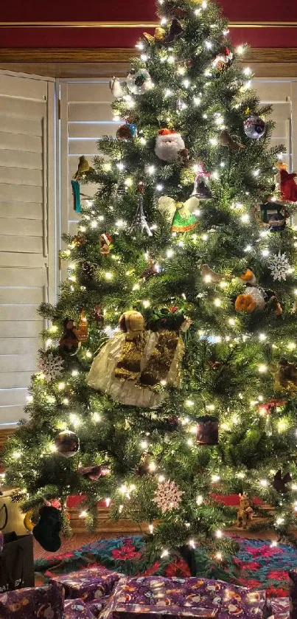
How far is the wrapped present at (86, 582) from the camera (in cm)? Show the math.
Edges: (50, 580), (122, 576)
True size ≈ 20.8 cm
Apparent size = √((122 − 50)² + (580 − 576)²) = 72 px
Focal length ≈ 590 px
Depth = focal length × true size ÷ apparent size = 590 × 20.8 ÷ 72 = 170.4 cm
